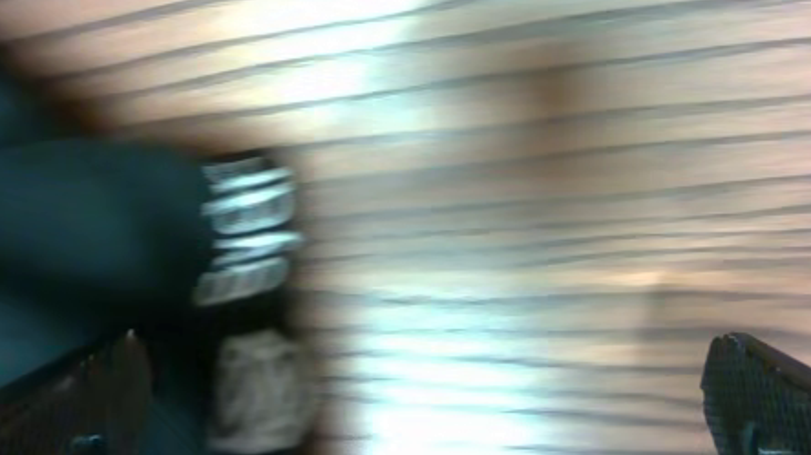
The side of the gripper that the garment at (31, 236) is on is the left.
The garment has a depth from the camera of 13.1 centimetres.
